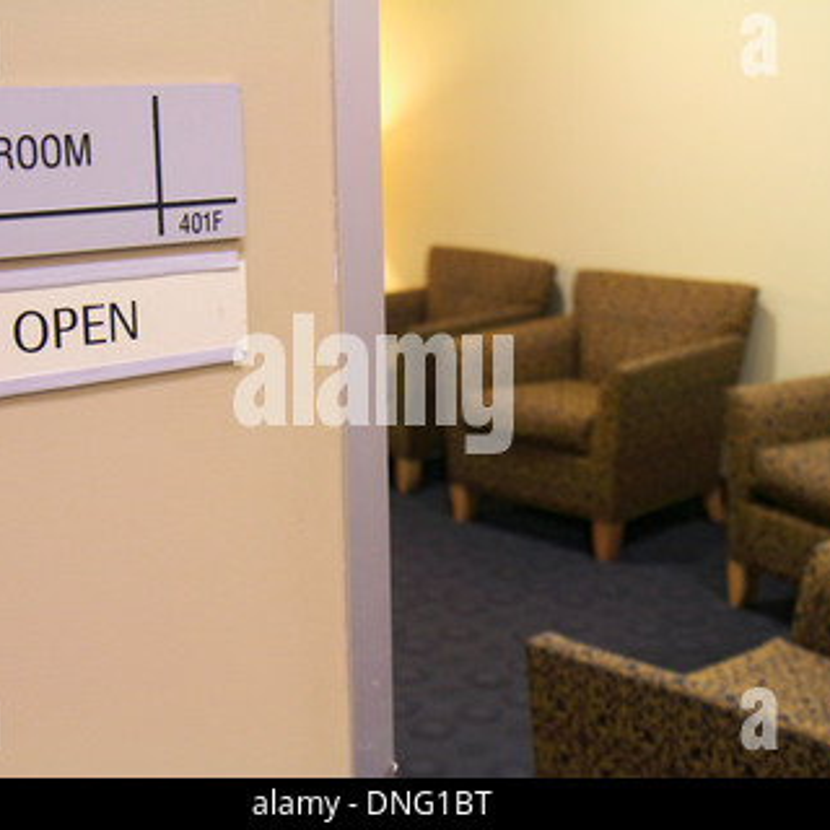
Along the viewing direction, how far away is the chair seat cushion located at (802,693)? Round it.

I'd say 15 feet.

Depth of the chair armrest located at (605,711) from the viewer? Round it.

Roughly 14 feet.

